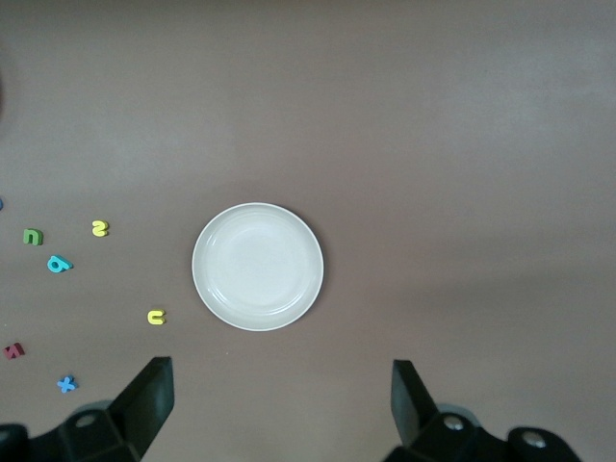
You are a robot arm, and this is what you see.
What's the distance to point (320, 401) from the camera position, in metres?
0.618 m.
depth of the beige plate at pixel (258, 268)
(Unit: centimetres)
58.2 cm.
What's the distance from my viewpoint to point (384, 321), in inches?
23.4 in.
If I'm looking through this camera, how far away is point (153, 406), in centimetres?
13.0 cm.
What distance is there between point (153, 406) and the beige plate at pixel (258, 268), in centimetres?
45.3 cm.
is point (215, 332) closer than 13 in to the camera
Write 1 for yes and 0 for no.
0
